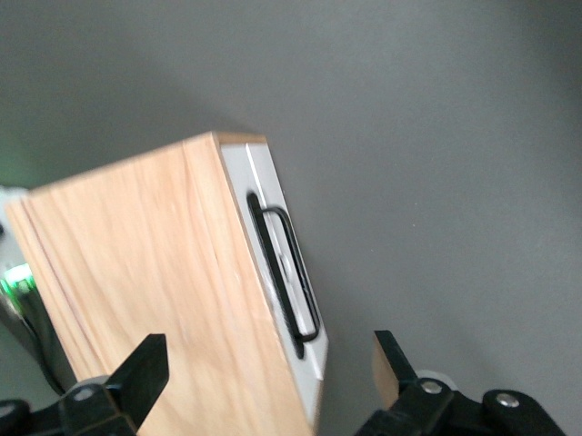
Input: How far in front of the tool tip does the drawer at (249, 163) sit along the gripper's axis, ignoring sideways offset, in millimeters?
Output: 263 millimeters
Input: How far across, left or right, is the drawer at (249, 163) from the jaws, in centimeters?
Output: Left: 4.2 centimeters
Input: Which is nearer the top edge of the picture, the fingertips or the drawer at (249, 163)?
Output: The drawer at (249, 163)
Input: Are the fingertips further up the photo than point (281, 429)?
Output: Yes
